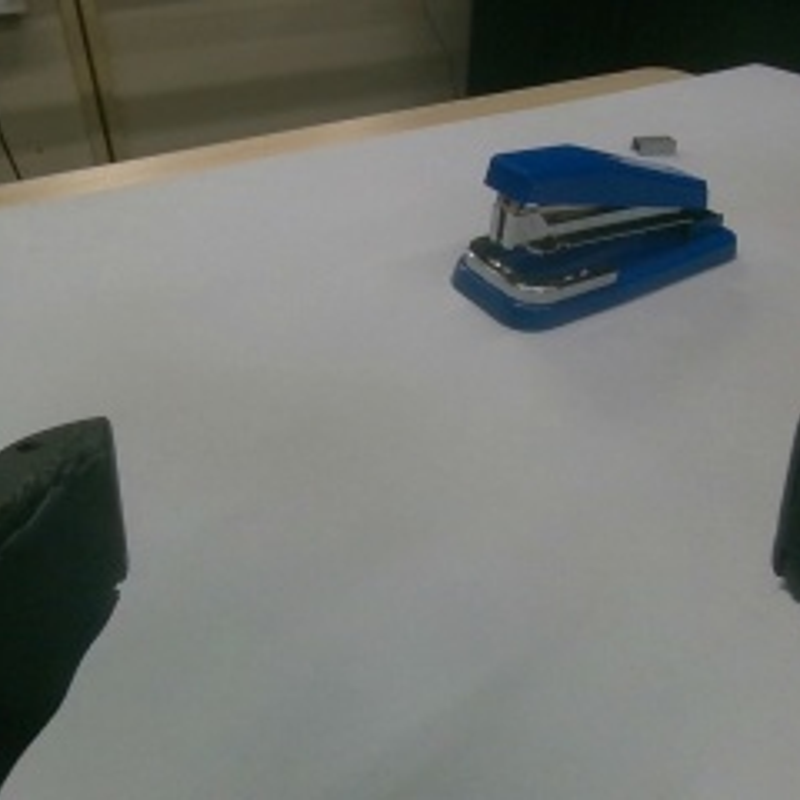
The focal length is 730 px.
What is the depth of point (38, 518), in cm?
7.2
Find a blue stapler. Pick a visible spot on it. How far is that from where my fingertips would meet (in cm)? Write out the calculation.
Where the fingertips would meet: at (438, 448), depth ≈ 11.4 cm
Blue stapler: at (605, 225), depth ≈ 30.6 cm
Forward = object depth − fingertip depth = 30.6 − 11.4 = 19.2 cm
Right of the fingertips ≈ 8.7 cm
Down from the fingertips ≈ -8.2 cm
Total distance = √(forward² + right² + down²) = √(19.2² + 8.7² + (-8.2)²) = 22.6 cm
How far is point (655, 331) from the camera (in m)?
0.288
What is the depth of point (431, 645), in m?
0.177
